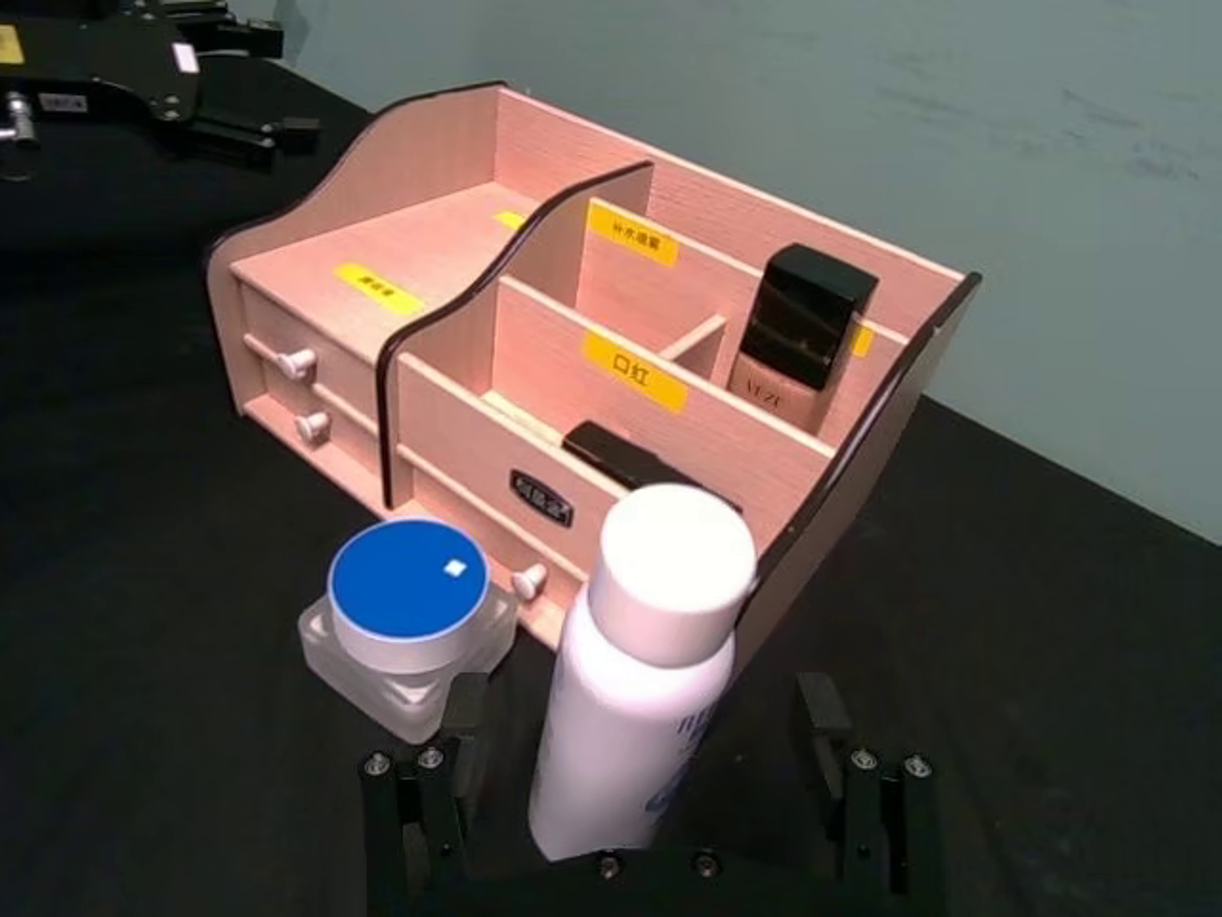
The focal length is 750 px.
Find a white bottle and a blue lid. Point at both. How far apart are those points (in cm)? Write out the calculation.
White bottle: pixel (646, 640), depth ≈ 16.2 cm
Blue lid: pixel (409, 577), depth ≈ 25.8 cm
Gap in the image plane ≈ 7.6 cm
Depth gap = 25.8 - 16.2 = 9.6 cm
Total distance = sqrt(gap in the image plane^2 + depth gap^2) = sqrt(7.6^2 + 9.6^2) = 12.2 cm
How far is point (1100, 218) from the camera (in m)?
0.406
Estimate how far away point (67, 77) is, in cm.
34.0
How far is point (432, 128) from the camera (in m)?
0.391
